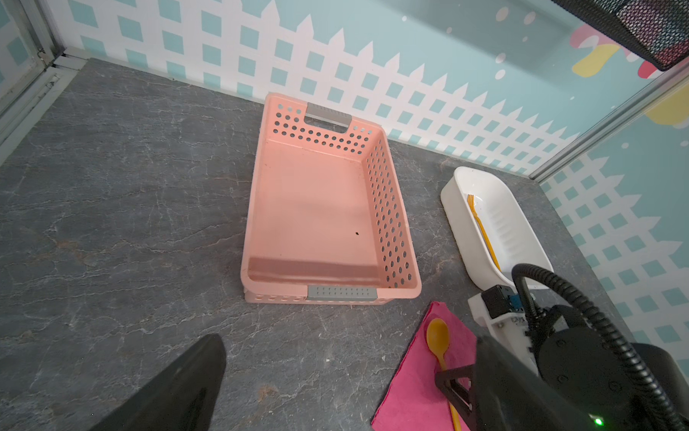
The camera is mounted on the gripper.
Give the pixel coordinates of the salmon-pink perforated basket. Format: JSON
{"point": [392, 205]}
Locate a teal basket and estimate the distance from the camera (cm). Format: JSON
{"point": null, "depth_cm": null}
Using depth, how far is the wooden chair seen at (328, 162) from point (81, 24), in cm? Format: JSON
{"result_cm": null}
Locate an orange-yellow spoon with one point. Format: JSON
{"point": [438, 337]}
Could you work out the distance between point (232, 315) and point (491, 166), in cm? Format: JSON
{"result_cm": 80.4}
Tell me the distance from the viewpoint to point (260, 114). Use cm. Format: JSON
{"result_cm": 48.0}
